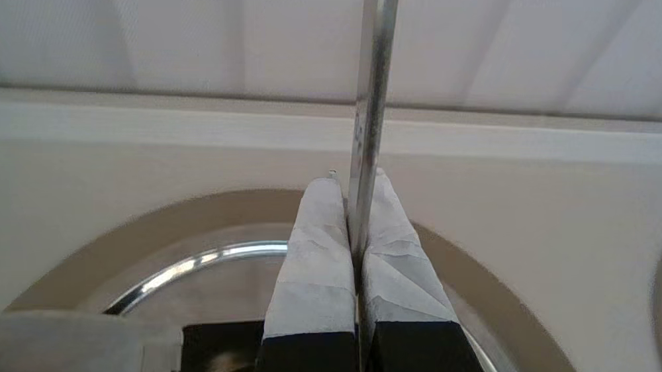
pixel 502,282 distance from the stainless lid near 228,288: 0.16 metres
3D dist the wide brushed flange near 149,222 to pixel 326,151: 0.13 metres
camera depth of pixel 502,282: 0.25 metres
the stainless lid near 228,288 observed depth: 0.23 metres
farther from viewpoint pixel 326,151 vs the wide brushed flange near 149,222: pixel 326,151
